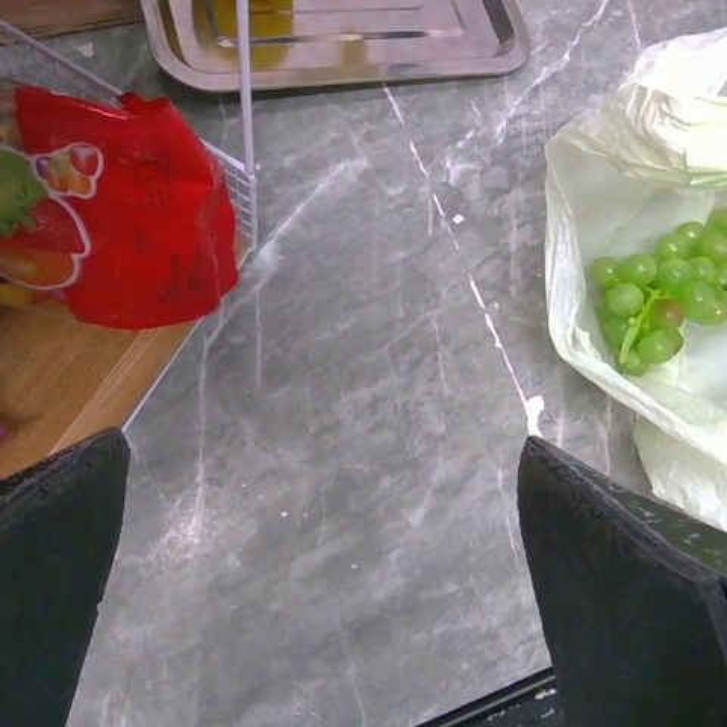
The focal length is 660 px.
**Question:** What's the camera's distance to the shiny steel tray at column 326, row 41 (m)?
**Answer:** 0.427

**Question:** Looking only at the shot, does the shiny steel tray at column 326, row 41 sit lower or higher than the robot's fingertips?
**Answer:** higher

